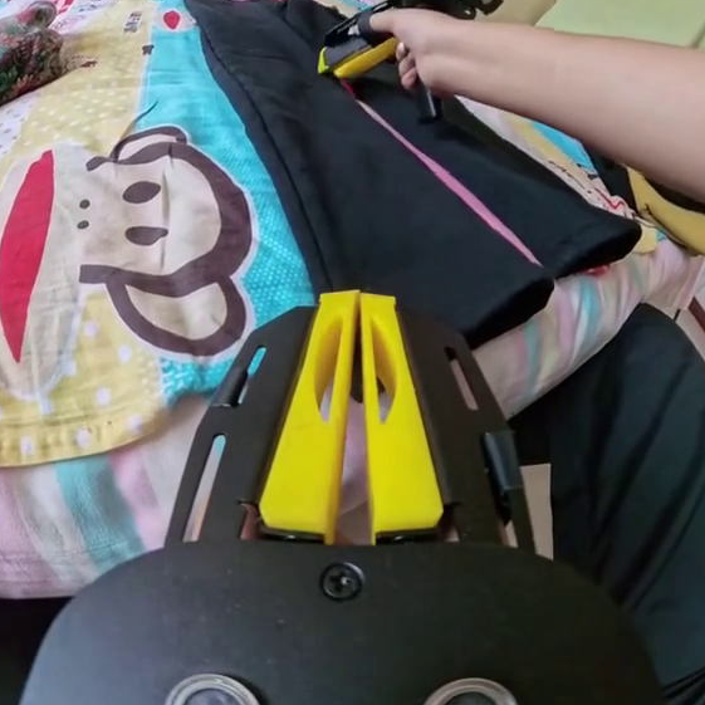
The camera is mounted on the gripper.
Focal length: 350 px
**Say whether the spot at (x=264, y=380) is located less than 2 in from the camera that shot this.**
Nope

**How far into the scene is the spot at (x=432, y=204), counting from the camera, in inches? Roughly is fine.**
11 in

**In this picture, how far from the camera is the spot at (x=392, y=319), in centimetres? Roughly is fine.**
11 cm

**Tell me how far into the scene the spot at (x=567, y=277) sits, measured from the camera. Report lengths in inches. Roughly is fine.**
13 in

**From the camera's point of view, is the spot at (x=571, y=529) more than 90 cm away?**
Nope

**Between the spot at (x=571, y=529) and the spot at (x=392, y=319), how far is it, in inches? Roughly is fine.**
19 in

